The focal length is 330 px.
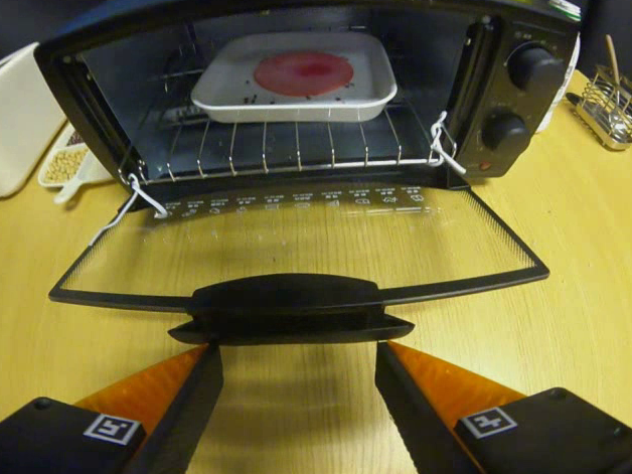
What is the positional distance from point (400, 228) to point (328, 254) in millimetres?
64

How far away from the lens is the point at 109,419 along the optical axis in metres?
0.069

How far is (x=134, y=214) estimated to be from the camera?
0.280 m

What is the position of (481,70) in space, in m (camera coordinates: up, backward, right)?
(0.122, -0.171, 0.111)

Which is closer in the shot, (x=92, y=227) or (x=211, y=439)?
(x=211, y=439)

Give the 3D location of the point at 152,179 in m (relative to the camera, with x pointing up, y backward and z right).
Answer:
(0.051, -0.239, -0.131)

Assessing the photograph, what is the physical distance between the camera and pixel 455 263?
0.812ft

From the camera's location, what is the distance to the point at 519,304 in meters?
0.225

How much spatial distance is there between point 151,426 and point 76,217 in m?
0.295

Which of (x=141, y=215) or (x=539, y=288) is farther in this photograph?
(x=141, y=215)

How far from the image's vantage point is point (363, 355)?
0.215 meters

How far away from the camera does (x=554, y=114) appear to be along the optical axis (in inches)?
13.64

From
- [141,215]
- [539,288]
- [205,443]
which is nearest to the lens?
[205,443]

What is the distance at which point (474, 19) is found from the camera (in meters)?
0.139

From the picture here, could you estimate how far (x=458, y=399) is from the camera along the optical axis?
0.310 feet

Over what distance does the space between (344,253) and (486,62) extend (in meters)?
0.191

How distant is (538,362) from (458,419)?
188 mm
